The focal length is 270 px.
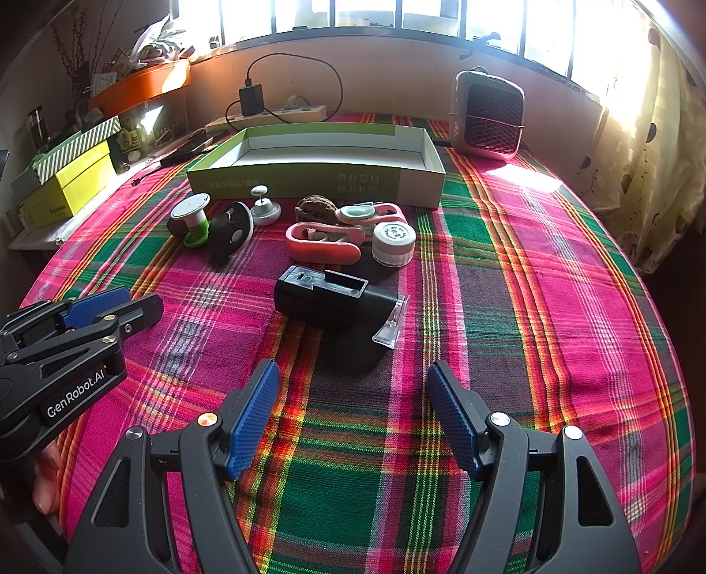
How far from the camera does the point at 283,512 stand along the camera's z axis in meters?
0.080

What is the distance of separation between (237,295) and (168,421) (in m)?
0.085

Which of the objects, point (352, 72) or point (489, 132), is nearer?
point (489, 132)

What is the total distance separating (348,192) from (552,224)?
0.694ft

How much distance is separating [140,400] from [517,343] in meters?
0.211

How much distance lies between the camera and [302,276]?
13.9cm

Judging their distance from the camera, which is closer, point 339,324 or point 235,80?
point 339,324

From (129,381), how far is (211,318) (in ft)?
0.219

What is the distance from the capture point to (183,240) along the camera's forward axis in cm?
19.4

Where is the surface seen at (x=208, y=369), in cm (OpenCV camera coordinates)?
(-7.2, 3.7, 12.2)

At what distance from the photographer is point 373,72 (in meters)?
0.434

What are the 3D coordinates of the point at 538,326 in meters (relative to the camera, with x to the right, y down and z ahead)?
(0.116, 0.019, 0.138)

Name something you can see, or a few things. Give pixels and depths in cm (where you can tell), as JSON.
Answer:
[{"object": "black block", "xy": [331, 298], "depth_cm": 12.7}, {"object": "white jar", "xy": [394, 243], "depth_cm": 15.7}, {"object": "empty green box", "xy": [309, 181], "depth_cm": 21.3}, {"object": "curtain", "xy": [640, 155]}, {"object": "small white knob", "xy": [265, 205], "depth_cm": 18.7}, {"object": "green-and-white spool", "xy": [194, 219], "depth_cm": 17.1}]

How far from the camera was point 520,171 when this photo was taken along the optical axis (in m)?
0.316

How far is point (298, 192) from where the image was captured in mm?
223

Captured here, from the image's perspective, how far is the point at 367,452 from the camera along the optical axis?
9.9 cm

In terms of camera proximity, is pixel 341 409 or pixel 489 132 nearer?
pixel 341 409

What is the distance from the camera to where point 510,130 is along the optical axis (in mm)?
286
